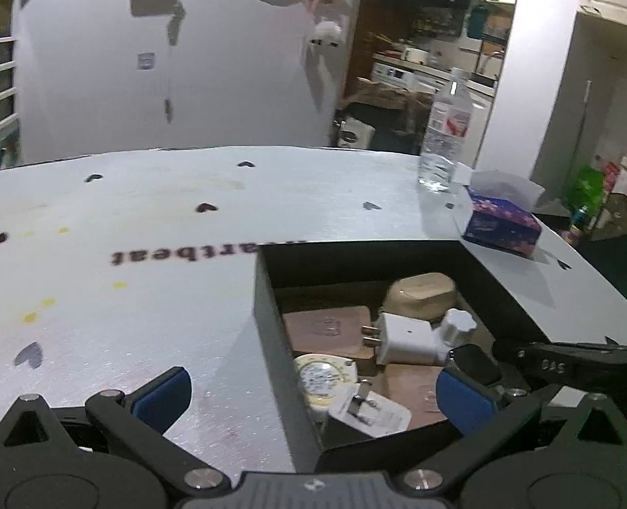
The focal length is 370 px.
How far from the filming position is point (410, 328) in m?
0.28

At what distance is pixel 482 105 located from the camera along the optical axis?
1.86m

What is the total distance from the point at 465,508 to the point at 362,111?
50.74 inches

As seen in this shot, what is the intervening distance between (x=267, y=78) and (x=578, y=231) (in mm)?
1477

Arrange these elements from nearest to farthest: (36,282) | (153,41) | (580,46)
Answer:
(36,282)
(153,41)
(580,46)

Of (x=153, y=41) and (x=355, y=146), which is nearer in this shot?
(x=153, y=41)

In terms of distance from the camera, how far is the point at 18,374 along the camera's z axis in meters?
0.21

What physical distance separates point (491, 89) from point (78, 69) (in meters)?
1.97

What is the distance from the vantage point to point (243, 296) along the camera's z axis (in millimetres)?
331

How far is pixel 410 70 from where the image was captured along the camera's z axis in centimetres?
251.5

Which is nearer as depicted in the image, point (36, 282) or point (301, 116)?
point (36, 282)

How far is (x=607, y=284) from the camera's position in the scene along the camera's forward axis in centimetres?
46.3

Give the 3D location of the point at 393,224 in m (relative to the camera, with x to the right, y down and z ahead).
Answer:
(0.107, -0.041, 0.493)

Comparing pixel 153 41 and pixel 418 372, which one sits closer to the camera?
pixel 418 372

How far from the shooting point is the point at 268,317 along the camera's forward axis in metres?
0.24

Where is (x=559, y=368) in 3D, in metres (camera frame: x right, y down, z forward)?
(0.144, 0.064, 0.176)

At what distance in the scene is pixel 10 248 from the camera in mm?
335

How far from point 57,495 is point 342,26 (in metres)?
1.31

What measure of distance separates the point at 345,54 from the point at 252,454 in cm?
123.8

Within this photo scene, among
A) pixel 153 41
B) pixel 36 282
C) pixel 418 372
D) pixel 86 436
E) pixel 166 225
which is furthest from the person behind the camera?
pixel 153 41

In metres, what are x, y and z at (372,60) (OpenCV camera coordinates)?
(0.524, -1.761, 3.019)

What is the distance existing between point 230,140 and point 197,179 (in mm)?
735

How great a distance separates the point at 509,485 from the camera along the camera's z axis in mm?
50
